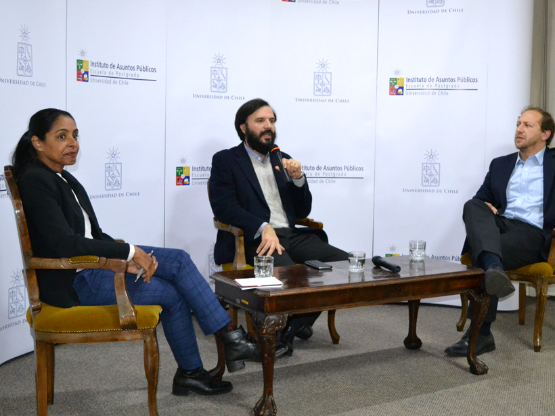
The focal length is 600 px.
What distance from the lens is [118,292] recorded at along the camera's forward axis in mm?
2409

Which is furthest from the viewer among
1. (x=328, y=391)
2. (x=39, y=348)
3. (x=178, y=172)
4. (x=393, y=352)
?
(x=178, y=172)

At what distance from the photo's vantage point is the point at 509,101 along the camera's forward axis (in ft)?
14.5

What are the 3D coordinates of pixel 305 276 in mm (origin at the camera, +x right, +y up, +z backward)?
(135, -328, -2895)

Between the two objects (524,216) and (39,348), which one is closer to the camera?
(39,348)

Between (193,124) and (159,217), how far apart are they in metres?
0.72

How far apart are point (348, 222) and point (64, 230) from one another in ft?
9.03

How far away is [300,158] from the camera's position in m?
4.73

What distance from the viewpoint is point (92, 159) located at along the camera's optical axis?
3903 millimetres

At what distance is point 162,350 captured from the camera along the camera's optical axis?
3.56 meters

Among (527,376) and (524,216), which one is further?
(524,216)

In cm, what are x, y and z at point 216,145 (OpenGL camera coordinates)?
(-45, 46, -451)

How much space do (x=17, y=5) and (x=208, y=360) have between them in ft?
7.26

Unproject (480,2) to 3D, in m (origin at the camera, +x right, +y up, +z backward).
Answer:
(1.51, 1.53, -4.46)

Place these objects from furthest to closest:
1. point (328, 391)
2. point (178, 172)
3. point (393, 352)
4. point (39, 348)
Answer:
point (178, 172), point (393, 352), point (328, 391), point (39, 348)

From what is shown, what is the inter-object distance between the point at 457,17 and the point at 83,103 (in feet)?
9.11

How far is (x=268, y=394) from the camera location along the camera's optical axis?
2.61 meters

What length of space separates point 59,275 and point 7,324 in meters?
1.11

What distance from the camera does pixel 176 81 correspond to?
4.34m

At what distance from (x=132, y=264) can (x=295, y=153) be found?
2438mm

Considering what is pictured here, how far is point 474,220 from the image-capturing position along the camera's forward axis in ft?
11.5

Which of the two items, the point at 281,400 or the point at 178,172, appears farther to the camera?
the point at 178,172

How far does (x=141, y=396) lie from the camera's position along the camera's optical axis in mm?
2884
